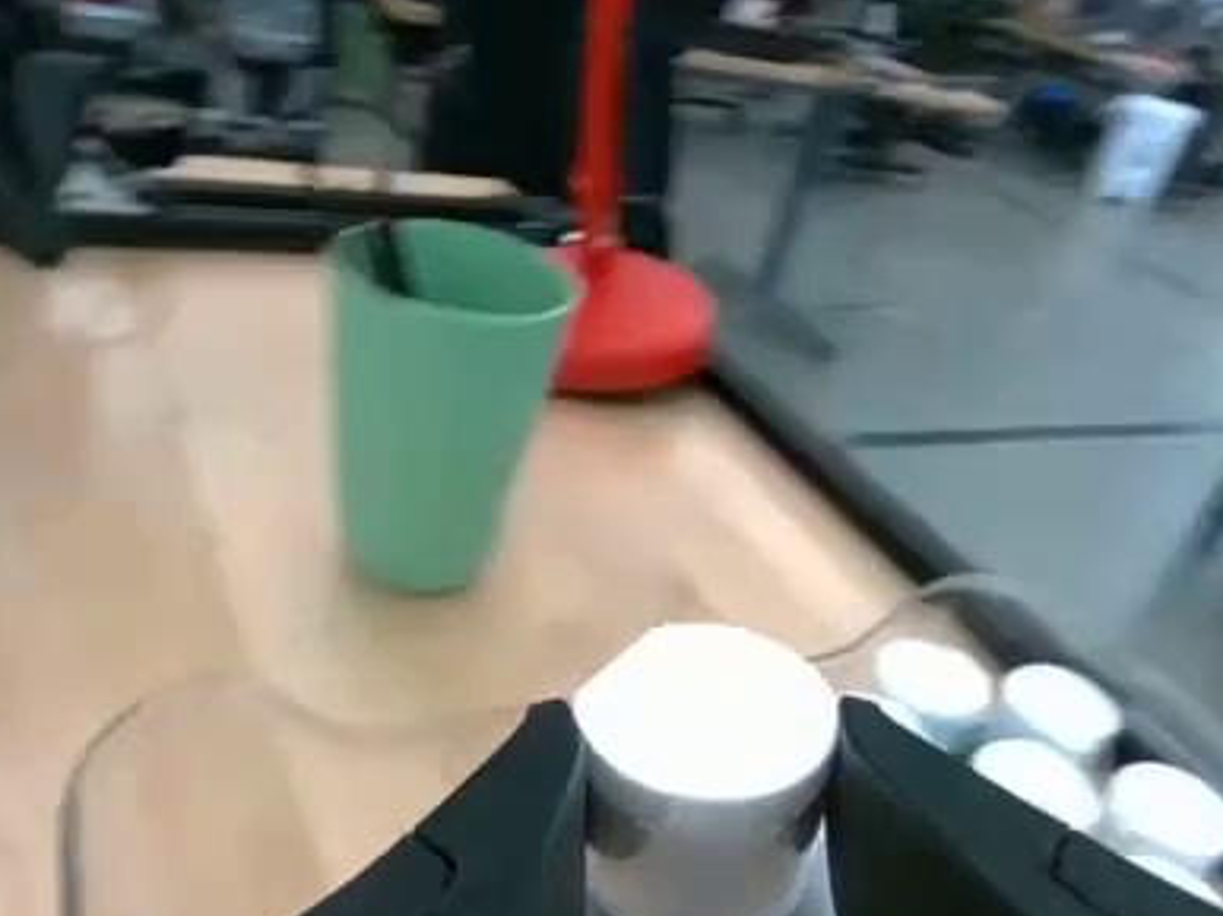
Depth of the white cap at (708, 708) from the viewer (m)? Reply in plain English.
The white cap at (708, 708) is at a depth of 0.100 m.

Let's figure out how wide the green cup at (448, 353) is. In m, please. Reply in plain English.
To fit around the green cup at (448, 353), the fingers should spread 0.075 m.

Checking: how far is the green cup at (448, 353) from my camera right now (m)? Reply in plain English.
The z-distance from the camera to the green cup at (448, 353) is 0.337 m.

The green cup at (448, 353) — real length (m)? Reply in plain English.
The estimate for the length of the green cup at (448, 353) is 0.141 m.

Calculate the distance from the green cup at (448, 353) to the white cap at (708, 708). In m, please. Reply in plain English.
The 3D distance between the green cup at (448, 353) and the white cap at (708, 708) comes to 0.259 m.

